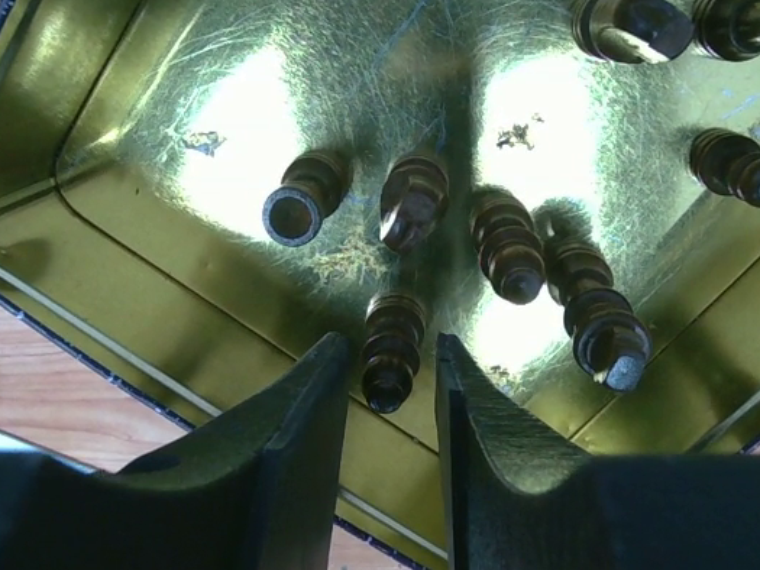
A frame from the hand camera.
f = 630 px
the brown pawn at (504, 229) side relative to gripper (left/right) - Right
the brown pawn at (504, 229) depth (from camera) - 0.15 metres
